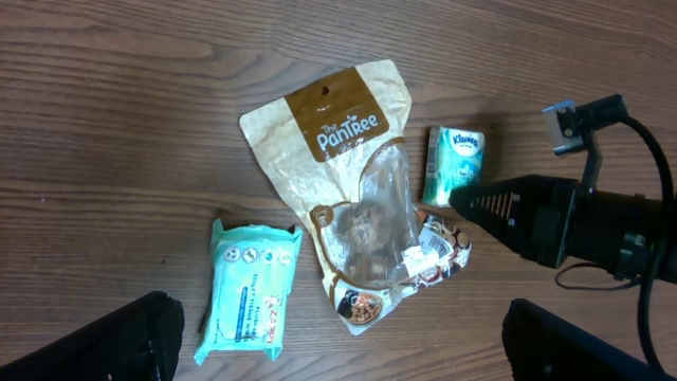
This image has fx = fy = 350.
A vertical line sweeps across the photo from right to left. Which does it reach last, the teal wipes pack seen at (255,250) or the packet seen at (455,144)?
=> the teal wipes pack
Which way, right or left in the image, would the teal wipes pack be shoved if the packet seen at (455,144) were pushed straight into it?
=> left
